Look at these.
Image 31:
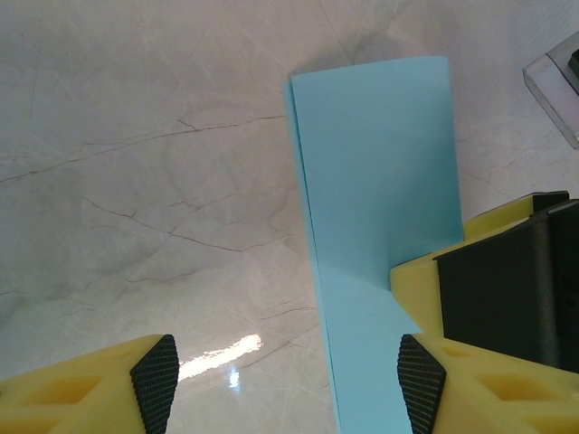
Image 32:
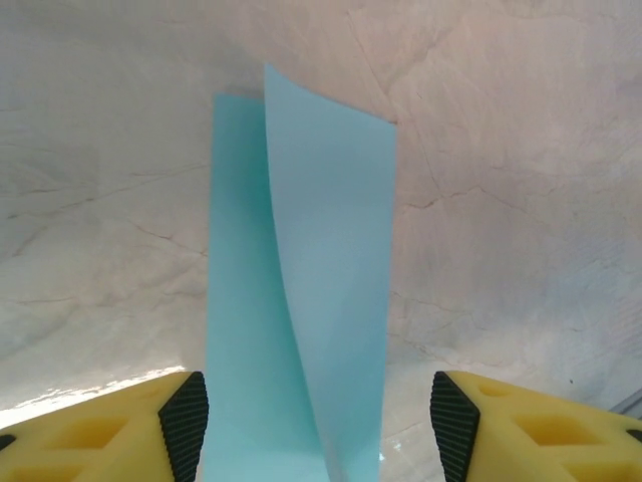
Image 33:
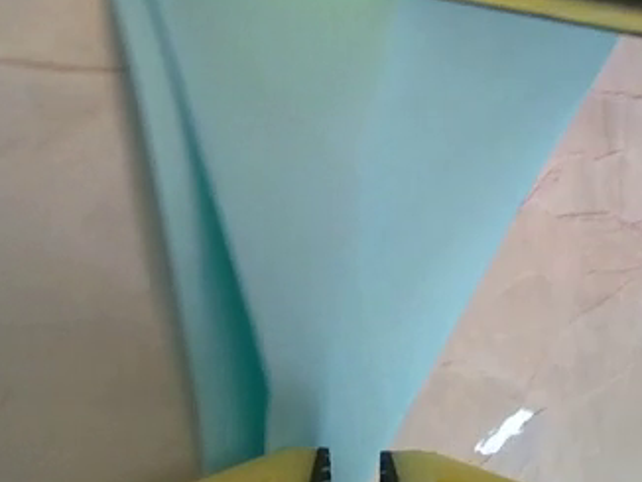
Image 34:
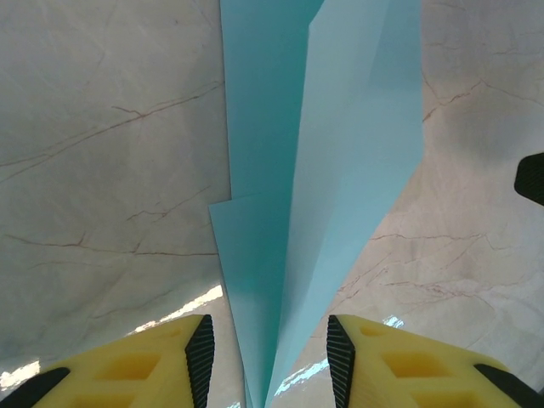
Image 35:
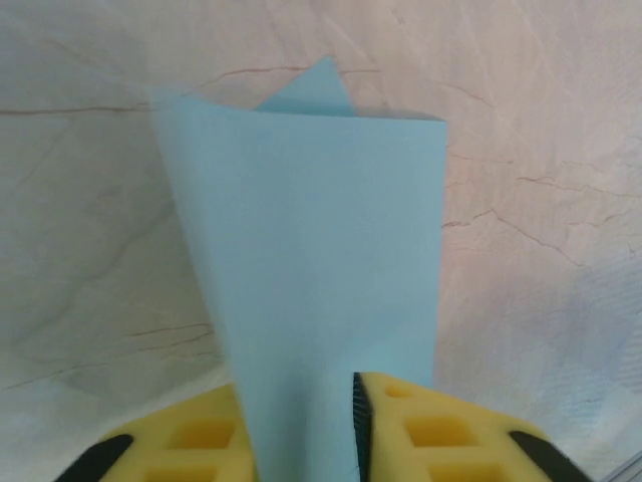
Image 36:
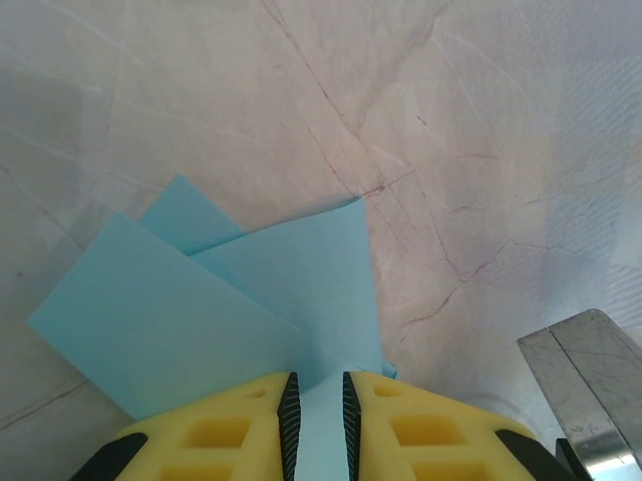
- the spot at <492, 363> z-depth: 168 millimetres
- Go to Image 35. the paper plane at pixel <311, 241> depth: 102 millimetres
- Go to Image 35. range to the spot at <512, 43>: 119 millimetres
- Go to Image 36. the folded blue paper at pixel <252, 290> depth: 81 millimetres
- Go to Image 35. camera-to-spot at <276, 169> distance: 91 millimetres
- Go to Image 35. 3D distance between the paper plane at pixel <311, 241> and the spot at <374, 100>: 40 millimetres
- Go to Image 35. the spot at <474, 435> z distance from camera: 65 millimetres
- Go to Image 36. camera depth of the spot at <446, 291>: 133 millimetres
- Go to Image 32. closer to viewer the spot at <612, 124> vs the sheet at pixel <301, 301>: The sheet at pixel <301, 301>
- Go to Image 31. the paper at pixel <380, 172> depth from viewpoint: 178 millimetres
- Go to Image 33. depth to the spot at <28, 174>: 73 millimetres
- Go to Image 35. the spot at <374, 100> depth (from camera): 100 millimetres
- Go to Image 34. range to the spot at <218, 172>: 108 millimetres
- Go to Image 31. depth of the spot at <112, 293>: 119 millimetres
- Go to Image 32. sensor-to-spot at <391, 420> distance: 242 millimetres
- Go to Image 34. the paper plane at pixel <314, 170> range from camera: 126 millimetres
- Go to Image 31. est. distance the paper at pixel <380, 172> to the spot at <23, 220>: 148 millimetres
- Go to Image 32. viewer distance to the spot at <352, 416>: 223 millimetres
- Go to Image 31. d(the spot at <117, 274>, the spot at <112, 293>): 7 millimetres
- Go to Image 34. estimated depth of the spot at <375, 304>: 156 millimetres
